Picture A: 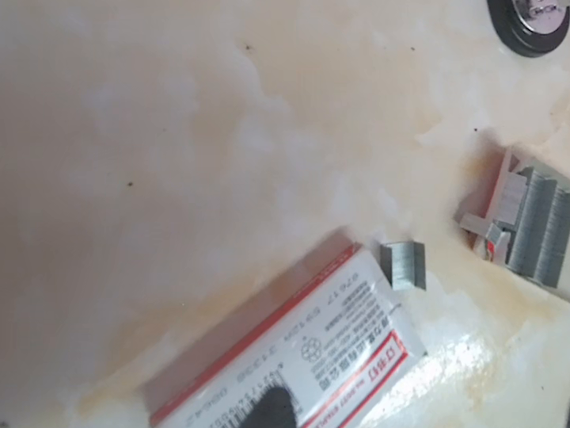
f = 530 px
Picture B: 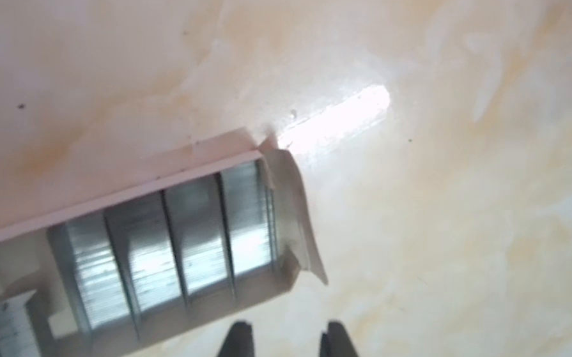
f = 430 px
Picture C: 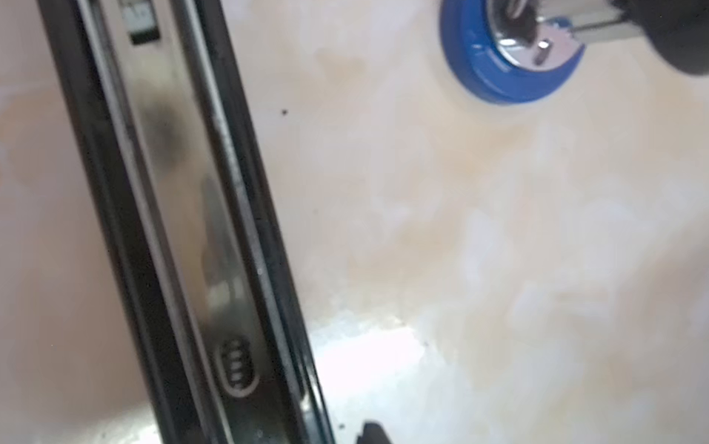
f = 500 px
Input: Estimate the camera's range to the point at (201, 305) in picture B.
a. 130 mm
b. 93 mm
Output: a
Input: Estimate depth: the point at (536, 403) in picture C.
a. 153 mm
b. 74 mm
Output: a
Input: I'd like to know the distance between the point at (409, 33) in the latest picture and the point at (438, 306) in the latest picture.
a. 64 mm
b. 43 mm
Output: a
